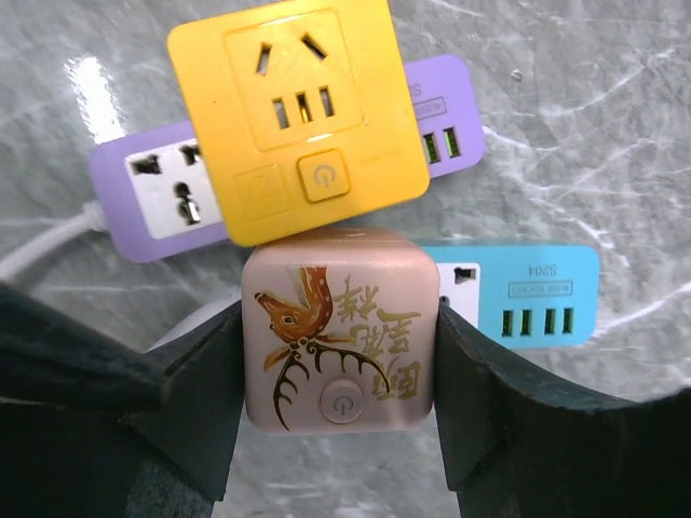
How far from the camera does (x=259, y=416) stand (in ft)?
0.393

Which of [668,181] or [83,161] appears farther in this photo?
[668,181]

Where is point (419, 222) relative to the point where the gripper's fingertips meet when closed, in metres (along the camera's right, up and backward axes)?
(0.039, 0.035, -0.066)

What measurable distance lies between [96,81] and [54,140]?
0.105 feet

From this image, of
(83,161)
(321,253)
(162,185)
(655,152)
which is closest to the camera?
(321,253)

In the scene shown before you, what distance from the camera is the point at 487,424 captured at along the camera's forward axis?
0.267ft

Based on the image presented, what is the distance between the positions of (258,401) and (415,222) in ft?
0.413

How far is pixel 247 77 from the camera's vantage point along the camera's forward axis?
109 mm

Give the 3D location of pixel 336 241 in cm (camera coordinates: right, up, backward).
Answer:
(-0.5, 0.4, -12.3)

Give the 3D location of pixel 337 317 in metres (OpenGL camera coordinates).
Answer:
(-0.004, -0.017, -0.116)

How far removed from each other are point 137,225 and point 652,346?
0.281 meters

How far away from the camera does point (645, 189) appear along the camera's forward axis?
9.20 inches

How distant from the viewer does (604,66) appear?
22.1 centimetres

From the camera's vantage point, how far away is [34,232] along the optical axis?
0.614ft

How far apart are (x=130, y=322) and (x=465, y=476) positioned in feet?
0.544

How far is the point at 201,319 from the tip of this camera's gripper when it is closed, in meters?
0.087

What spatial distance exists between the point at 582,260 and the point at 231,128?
18.9 cm

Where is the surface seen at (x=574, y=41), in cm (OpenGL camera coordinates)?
(11.4, 11.1, -21.7)

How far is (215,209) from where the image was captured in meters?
0.170

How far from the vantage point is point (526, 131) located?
218 millimetres

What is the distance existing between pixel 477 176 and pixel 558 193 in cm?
4.7

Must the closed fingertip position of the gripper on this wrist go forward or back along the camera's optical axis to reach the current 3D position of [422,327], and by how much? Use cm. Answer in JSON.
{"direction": "back", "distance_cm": 3.0}

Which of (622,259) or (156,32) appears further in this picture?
(622,259)

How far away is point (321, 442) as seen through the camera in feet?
0.722

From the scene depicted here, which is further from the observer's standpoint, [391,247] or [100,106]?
[100,106]

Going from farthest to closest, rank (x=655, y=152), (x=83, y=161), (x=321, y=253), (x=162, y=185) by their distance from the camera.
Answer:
(x=655, y=152) > (x=83, y=161) > (x=162, y=185) > (x=321, y=253)

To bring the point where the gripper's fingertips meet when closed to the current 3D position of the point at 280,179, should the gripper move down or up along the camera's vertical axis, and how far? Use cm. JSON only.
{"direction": "up", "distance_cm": 3.9}
